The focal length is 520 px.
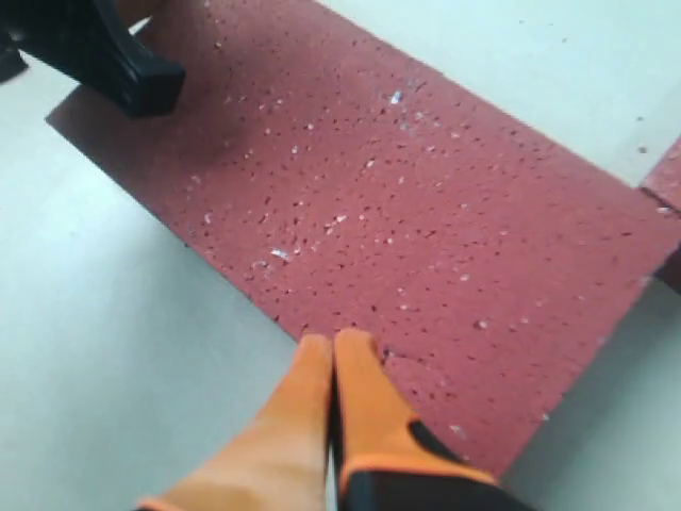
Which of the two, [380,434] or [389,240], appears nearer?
[380,434]

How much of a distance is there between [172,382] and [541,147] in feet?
0.595

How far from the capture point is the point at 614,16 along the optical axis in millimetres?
264

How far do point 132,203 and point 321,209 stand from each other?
0.425 feet

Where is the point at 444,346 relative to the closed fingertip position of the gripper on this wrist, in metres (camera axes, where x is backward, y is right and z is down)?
(-0.049, 0.034, 0.004)

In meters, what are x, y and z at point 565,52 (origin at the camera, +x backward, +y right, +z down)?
(-0.262, 0.112, -0.089)

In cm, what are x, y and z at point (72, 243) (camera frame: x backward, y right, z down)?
(-26.9, -13.5, 0.5)

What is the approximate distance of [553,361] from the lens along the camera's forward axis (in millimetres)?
161

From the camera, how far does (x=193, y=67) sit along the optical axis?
0.216 meters

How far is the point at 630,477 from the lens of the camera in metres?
0.198

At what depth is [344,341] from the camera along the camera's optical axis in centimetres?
11.0

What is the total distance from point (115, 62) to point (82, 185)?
0.410 ft

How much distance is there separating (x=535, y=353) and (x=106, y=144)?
17.8 centimetres

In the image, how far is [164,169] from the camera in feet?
0.674

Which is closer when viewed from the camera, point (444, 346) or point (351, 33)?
point (444, 346)

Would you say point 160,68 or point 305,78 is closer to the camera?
point 160,68

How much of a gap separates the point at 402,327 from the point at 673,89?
0.181 m

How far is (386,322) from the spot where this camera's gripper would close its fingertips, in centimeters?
5.7

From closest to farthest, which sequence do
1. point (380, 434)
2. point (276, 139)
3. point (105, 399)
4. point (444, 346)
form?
point (380, 434), point (444, 346), point (276, 139), point (105, 399)

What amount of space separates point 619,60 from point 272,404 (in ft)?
0.822

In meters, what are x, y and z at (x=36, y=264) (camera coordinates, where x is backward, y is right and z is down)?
(-0.267, -0.152, 0.016)

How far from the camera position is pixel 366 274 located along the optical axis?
0.180m

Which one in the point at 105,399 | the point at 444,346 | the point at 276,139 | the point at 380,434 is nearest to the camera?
the point at 380,434

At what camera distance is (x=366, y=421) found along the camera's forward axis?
0.081 metres

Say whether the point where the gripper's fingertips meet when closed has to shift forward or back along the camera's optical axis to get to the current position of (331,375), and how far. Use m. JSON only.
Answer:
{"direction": "back", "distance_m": 0.024}

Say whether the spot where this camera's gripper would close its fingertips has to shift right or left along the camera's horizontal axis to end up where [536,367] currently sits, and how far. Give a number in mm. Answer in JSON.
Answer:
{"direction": "right", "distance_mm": 61}

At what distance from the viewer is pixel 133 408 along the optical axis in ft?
0.771
